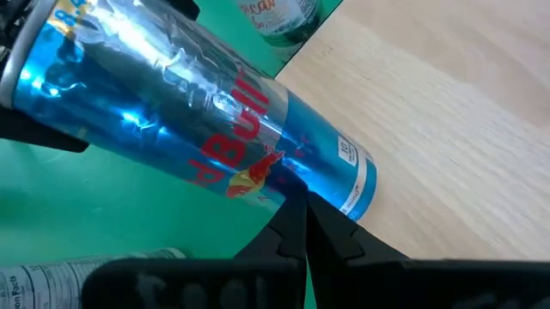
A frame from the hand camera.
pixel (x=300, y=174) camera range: 11 cm
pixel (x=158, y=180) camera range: 30 cm
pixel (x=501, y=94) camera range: 15 cm
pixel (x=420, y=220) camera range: 15 cm
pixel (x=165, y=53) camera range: 8 cm
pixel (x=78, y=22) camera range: 7 cm
